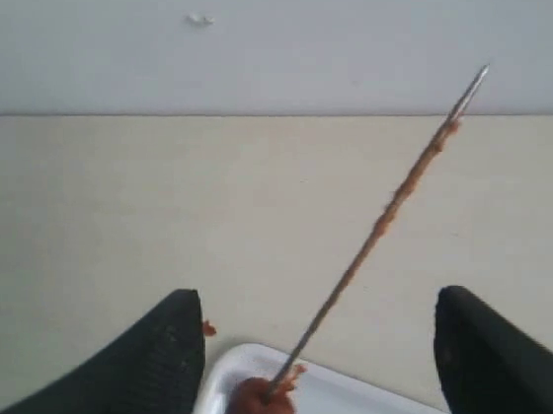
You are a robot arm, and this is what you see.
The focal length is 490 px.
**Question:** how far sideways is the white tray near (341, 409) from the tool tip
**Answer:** 1.8 cm right

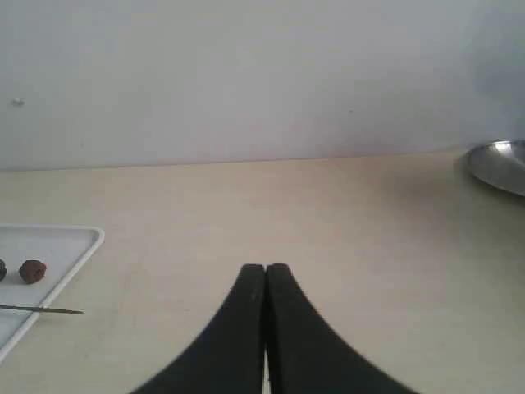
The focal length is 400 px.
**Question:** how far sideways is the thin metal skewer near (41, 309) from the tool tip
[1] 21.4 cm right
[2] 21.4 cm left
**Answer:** [2]

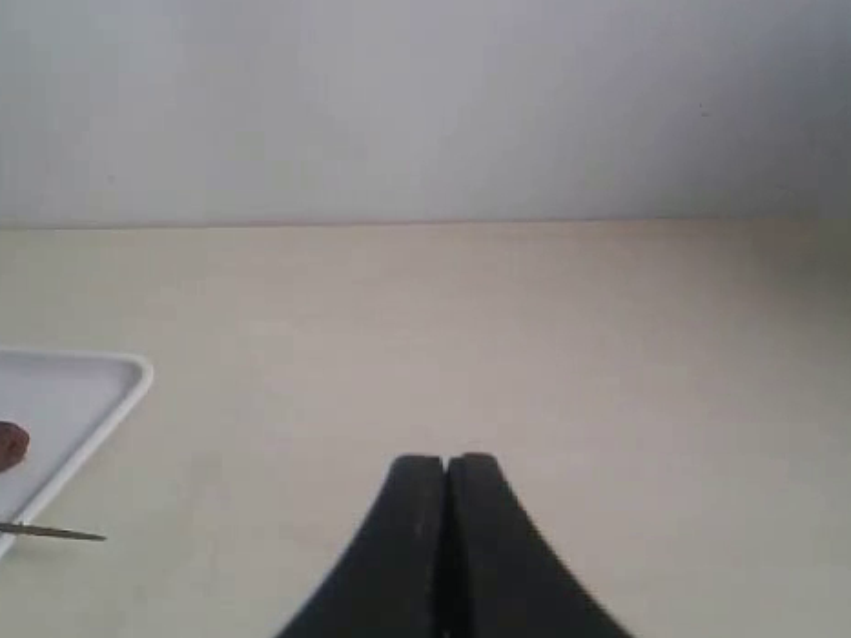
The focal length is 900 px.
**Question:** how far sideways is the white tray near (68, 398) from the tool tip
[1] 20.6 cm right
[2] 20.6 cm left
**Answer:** [2]

